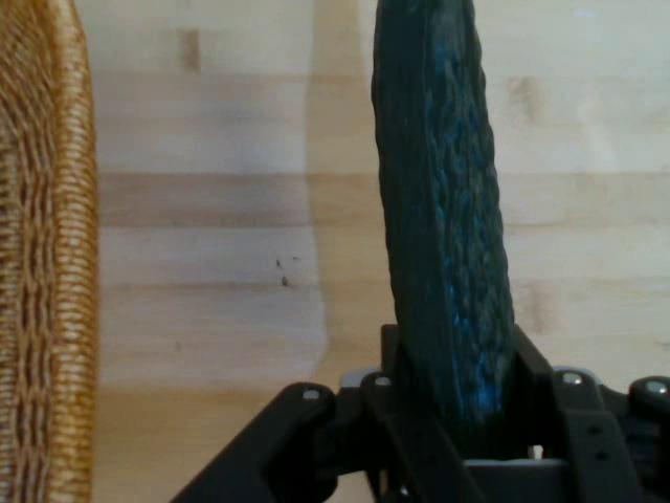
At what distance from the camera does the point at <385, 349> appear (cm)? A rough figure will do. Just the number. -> 16
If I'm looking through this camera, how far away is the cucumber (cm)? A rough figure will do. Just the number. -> 15
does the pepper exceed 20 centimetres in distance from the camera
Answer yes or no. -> can't see any pepper
